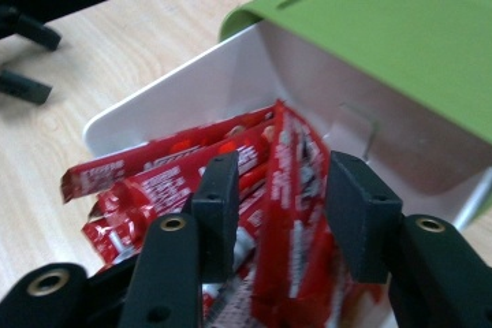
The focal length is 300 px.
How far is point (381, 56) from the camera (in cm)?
13.5
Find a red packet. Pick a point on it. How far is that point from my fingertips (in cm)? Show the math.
Where the fingertips would meet: pixel (277, 181), depth ≈ 11.2 cm
Red packet: pixel (92, 175), depth ≈ 13.7 cm
Ahead = object depth − fingertip depth = 13.7 − 11.2 = 2.5 cm
Right of the fingertips ≈ -8.3 cm
Down from the fingertips ≈ -0.1 cm
Straight-line distance = √(ahead² + right² + down²) = √(2.5² + (-8.3)² + (-0.1)²) = 8.7 cm
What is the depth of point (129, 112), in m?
0.14
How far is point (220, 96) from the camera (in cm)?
17.8
